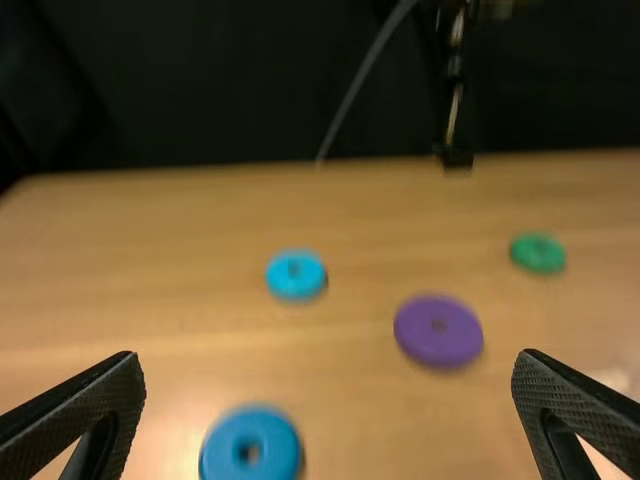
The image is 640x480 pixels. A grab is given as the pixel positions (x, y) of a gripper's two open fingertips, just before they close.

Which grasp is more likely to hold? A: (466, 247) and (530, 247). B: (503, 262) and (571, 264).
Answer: B

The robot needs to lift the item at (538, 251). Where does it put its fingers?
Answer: [[500, 247], [572, 271]]

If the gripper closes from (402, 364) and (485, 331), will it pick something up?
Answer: Yes

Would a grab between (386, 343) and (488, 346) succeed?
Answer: Yes

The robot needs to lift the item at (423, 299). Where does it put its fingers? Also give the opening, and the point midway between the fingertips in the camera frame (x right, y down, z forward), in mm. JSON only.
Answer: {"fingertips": [[387, 321], [487, 351]], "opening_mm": 90, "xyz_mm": [101, 88, 352]}

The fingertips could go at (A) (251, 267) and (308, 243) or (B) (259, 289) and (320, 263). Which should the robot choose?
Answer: B

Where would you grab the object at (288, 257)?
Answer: [[257, 283], [334, 278]]

